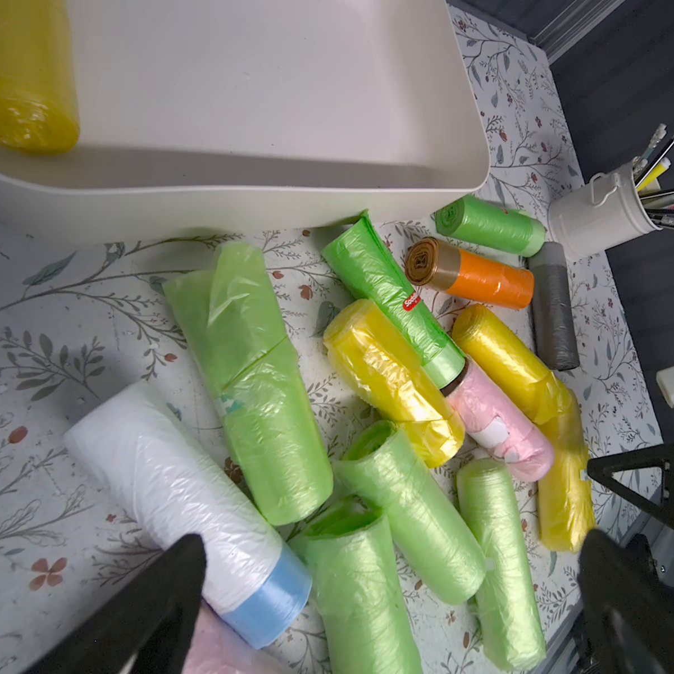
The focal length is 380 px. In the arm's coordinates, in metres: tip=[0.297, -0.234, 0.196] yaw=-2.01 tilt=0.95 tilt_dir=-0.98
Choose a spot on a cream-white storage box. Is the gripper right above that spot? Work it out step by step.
Cream-white storage box: pixel (202, 203)
Where the gripper would land: (237, 505)
Gap right in the picture ~ -0.042 m
Gap up in the picture ~ 0.143 m
Picture right, in the arm's axes = (cos(yaw), sin(yaw)) = (cos(-2.01), sin(-2.01)) = (-0.425, -0.905)
Picture up, in the arm's axes = (-sin(yaw), cos(yaw)) = (0.905, -0.425)
Move = gap right * picture right + gap up * picture up = -0.042 * (-0.425, -0.905) + 0.143 * (0.905, -0.425) = (0.147, -0.023) m
Target = tip + move = (0.297, -0.234) + (0.147, -0.023) = (0.444, -0.257) m
Length of the move = sqrt(0.147**2 + (-0.023)**2) = 0.149 m
Lined up (within 0.02 m)? 0.149 >= 0.02, so no
